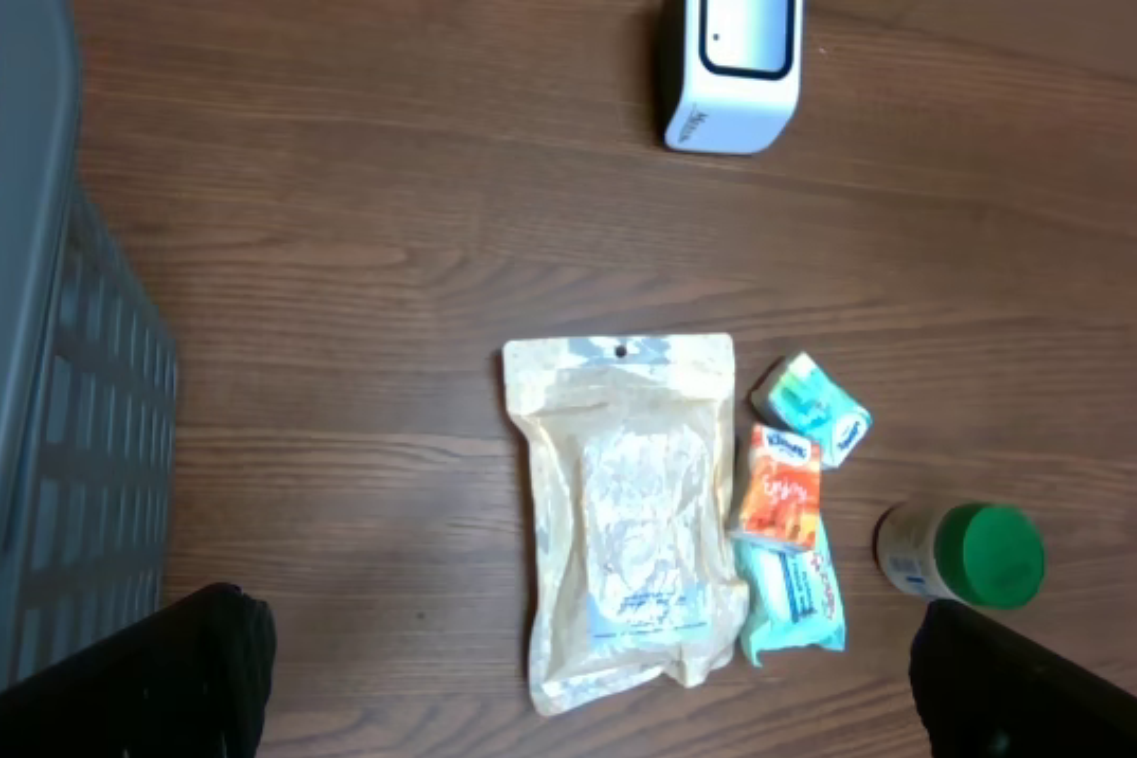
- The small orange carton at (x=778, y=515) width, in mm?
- 49 mm
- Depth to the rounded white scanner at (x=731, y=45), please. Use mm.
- 467 mm
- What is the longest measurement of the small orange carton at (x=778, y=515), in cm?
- 7.5 cm
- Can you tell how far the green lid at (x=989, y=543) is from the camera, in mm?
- 433 mm
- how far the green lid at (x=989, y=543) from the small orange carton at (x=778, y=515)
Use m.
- 0.136 m
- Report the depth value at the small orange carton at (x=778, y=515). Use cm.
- 43.6 cm
